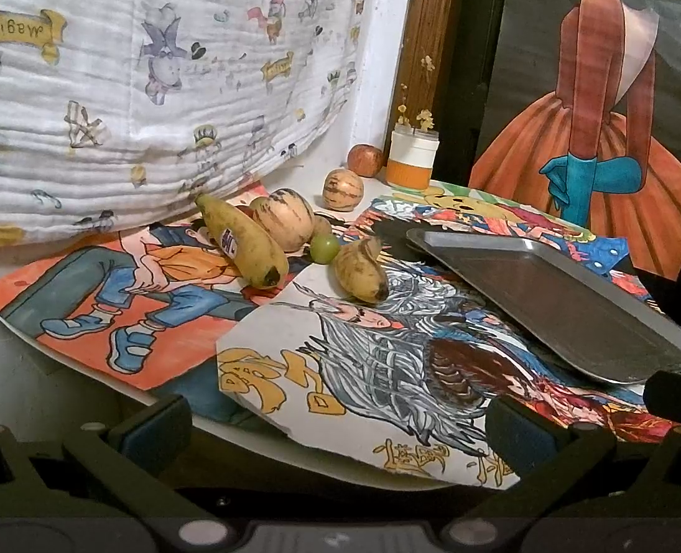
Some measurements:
further back: the printed cloth located at (84, 30) or the yellow banana located at (244, 244) ... yellow banana
distance to the striped round melon located at (285, 225) minus distance to the spot at (178, 2) (mm) ... 92
which farther the spotted banana located at (359, 270) or the spot at (616, 145) ... spot at (616, 145)
camera distance the spot at (372, 23) minus the green grape located at (325, 247) (mm) ... 413
farther target (the spot at (505, 364), the spot at (183, 212)) ... spot at (183, 212)
